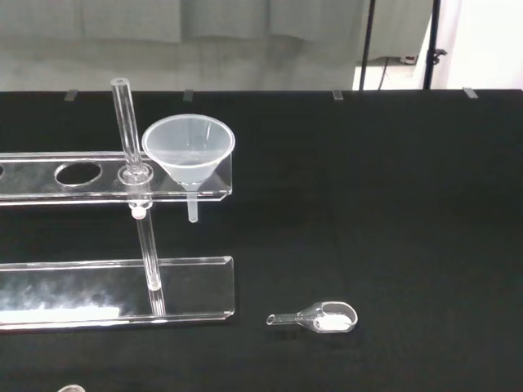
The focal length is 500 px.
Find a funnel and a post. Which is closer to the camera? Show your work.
Funnel: pixel (189, 151), depth ≈ 53.3 cm
Post: pixel (131, 131), depth ≈ 48.4 cm
Compare the depths: 48.4 < 53.3
Closer to the camera: post
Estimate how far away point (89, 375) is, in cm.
54.1
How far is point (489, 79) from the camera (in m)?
1.36
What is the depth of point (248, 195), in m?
0.79
